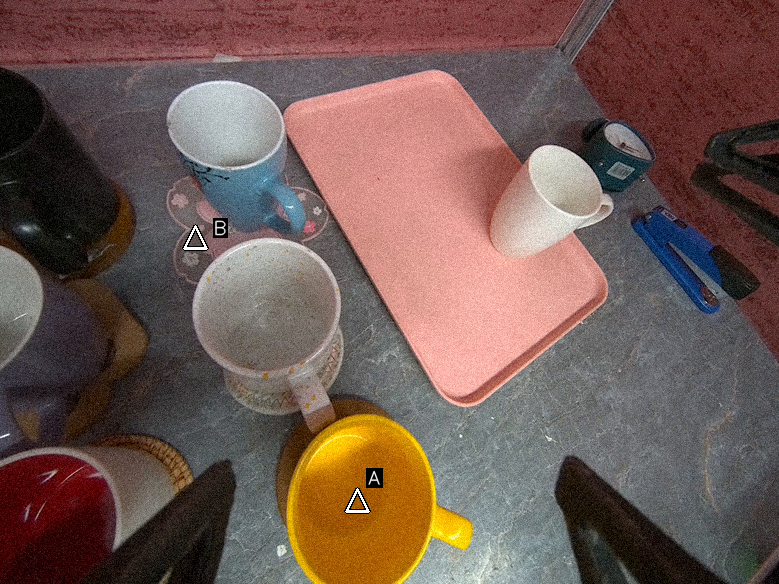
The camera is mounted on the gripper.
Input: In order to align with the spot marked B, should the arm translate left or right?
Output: left
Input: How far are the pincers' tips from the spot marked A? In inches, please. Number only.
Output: 7.8
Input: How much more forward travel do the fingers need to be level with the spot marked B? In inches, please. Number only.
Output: 9.6
